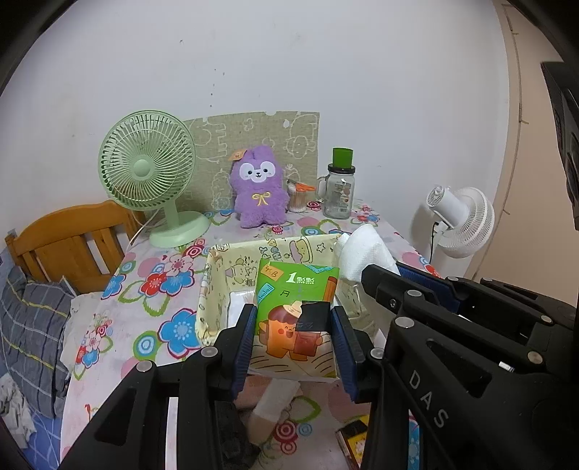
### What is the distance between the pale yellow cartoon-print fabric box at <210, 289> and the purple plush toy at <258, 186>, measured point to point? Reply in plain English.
Straight-line distance, the pale yellow cartoon-print fabric box at <210, 289> to the purple plush toy at <258, 186>: 13.4 inches.

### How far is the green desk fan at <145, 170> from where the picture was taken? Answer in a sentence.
Judging by eye, the green desk fan at <145, 170> is 13.0 inches from the camera.

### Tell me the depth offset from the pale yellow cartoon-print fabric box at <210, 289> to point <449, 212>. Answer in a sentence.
The extra depth of point <449, 212> over the pale yellow cartoon-print fabric box at <210, 289> is 14.7 inches.

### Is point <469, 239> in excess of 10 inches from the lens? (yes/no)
Yes

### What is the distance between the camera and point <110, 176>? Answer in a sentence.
Judging by eye, point <110, 176> is 12.5 inches from the camera.

